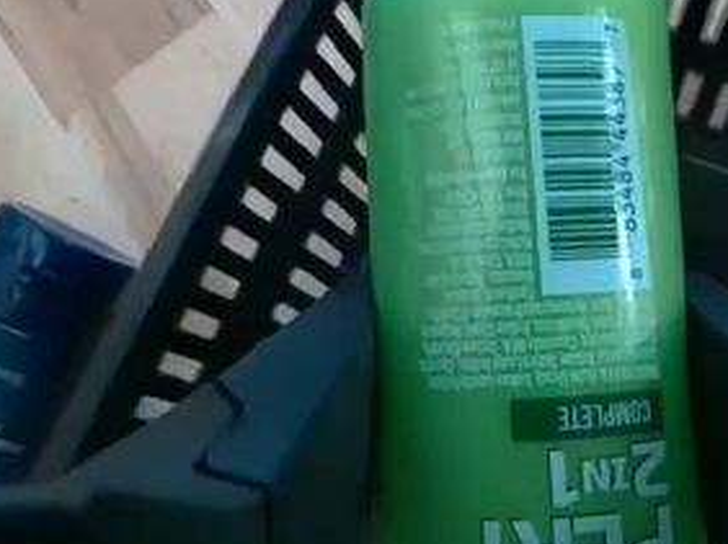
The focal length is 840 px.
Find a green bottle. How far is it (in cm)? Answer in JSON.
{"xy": [538, 519], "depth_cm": 8.3}
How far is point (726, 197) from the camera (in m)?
0.165
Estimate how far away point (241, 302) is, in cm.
12.9
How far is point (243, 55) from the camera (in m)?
0.190
